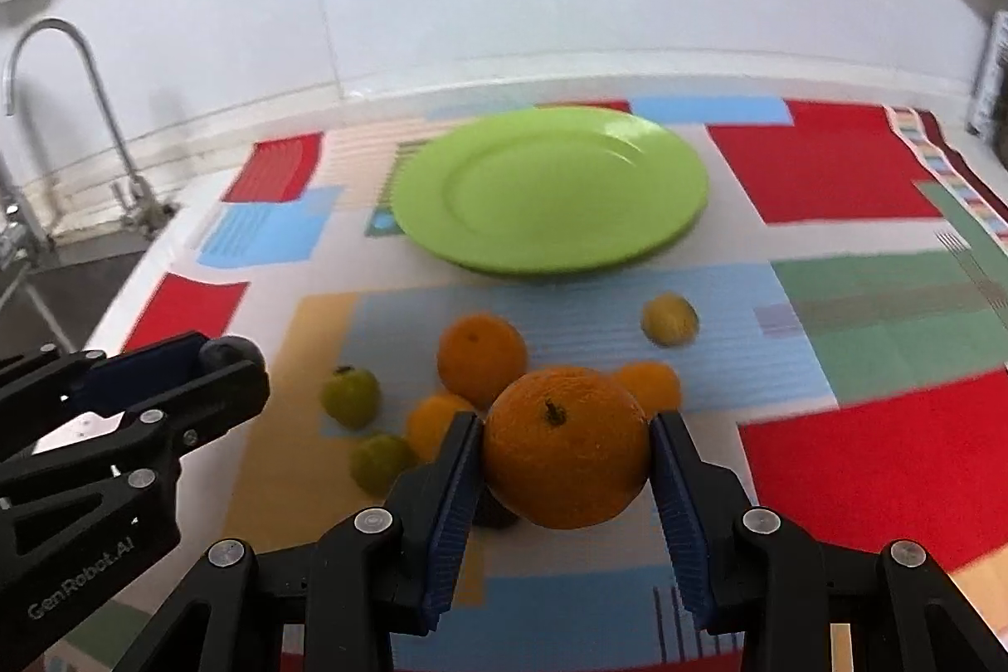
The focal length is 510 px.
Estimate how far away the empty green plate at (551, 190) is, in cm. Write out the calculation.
True size ~ 22.2 cm
Opposite edges: (386, 201), (708, 180)
Size in pixels = sqrt((708 - 386)**2 + (201 - 180)**2) = 323 px
Depth = focal length * true size / size in pixels = 510 * 22.2 / 323 = 35.1 cm
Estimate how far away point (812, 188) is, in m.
0.36
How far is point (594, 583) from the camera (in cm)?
17.0
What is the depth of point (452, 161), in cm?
38.4
